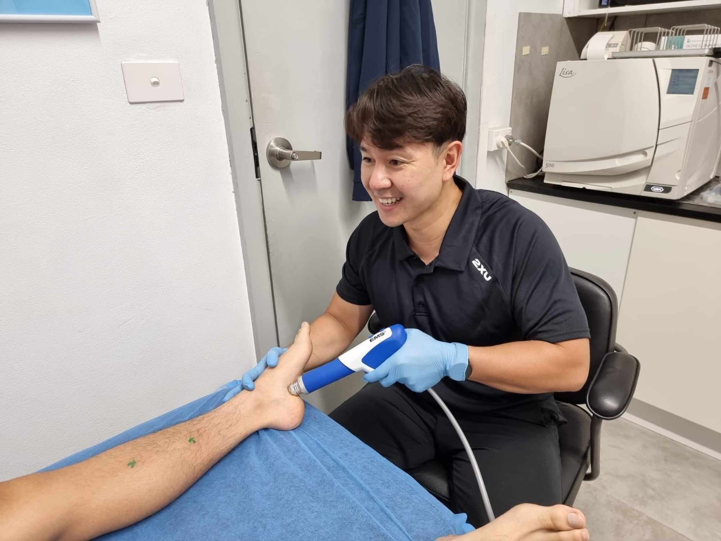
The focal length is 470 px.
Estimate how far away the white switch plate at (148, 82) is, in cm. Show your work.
Edges: (124, 82), (182, 82)
Physical span ≈ 12.4 cm
Span in the image = 182 − 124 = 58 px
Depth = focal length × physical span ÷ span in the image = 470 × 12.4 ÷ 58 = 100.5 cm
